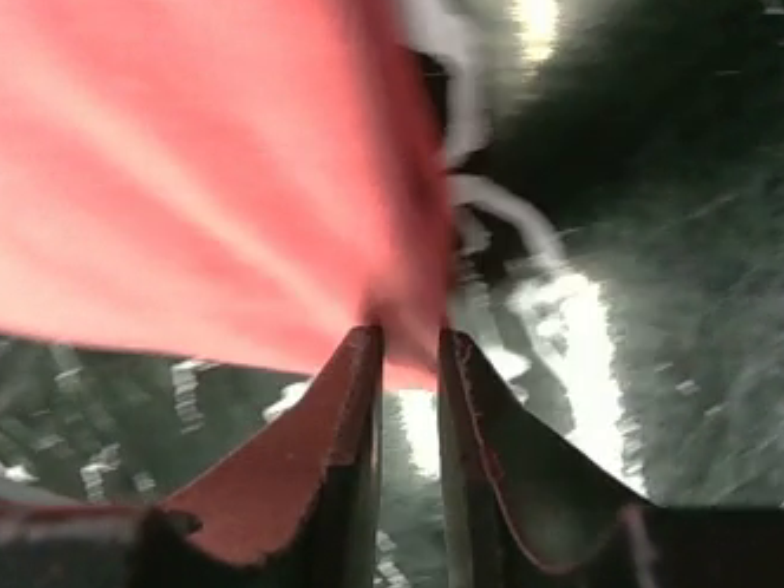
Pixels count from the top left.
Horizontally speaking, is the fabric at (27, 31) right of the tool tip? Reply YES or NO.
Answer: NO.
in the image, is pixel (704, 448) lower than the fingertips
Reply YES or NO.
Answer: YES.
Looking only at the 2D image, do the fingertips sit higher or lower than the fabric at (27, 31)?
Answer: Lower.
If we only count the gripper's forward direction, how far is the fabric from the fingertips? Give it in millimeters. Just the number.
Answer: 31
